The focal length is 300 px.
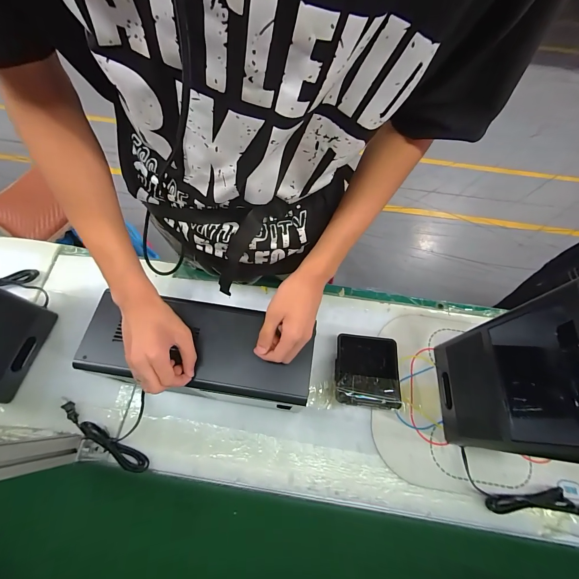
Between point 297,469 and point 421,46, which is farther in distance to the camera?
point 297,469

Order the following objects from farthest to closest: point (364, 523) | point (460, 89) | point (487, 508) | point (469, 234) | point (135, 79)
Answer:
point (469, 234)
point (364, 523)
point (487, 508)
point (460, 89)
point (135, 79)

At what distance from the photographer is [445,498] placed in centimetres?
54.9

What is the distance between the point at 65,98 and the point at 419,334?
0.702 meters

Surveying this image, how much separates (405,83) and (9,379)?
31.32 inches

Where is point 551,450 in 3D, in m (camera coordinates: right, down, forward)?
(0.316, 0.194, 0.361)

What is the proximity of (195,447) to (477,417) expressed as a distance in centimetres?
50.0

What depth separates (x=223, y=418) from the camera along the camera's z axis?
59.6 cm

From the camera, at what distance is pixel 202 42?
0.630 feet

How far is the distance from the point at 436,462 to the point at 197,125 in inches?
26.47

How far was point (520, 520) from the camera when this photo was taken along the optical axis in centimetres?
54.1

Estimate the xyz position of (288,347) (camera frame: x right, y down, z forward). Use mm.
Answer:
(-1, 78, 407)

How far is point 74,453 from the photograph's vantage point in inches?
21.23

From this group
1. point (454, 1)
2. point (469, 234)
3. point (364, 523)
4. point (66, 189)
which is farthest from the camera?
point (469, 234)

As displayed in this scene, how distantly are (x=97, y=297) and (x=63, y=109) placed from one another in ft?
1.608

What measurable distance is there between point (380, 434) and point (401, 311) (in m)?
0.268

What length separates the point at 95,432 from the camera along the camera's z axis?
1.806ft

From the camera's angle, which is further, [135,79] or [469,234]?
[469,234]

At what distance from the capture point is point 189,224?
42.4 centimetres

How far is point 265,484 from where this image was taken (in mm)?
551

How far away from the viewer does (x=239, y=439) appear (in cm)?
58.0

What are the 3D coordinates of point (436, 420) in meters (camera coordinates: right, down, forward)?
(0.295, 0.262, 0.599)

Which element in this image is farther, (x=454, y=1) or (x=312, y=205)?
(x=312, y=205)
